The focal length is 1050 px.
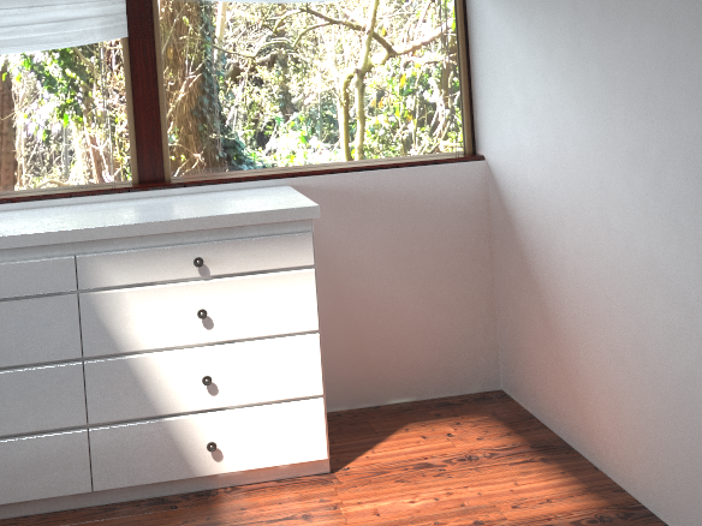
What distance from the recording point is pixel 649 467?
318 centimetres

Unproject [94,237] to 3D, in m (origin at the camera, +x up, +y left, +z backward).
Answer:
(0.08, 0.79, -3.25)

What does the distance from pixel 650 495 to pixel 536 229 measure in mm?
957

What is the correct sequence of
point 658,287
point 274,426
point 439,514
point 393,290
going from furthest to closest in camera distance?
point 393,290, point 274,426, point 439,514, point 658,287

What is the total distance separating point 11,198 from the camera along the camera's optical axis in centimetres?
376

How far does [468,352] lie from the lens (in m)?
4.25

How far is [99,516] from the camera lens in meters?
3.36

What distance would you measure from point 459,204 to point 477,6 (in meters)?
0.77

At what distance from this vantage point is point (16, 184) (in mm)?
3853

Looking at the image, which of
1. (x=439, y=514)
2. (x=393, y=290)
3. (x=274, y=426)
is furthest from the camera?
(x=393, y=290)

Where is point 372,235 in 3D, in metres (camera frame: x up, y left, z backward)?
(0.11, -0.08, -4.07)

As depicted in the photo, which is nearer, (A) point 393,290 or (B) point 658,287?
(B) point 658,287

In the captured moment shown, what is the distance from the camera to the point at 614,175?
10.2ft

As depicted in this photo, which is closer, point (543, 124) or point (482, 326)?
point (543, 124)

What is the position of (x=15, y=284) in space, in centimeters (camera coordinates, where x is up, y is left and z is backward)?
(-6, 103, -322)

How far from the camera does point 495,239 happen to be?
4149 millimetres

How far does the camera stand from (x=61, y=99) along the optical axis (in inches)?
151

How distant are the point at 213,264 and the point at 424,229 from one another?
106 centimetres

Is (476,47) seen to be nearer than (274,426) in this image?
No

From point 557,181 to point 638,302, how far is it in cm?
58

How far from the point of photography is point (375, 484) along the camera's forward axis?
349cm

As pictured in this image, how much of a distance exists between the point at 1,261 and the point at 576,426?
1.93 metres

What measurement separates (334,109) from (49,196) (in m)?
1.13
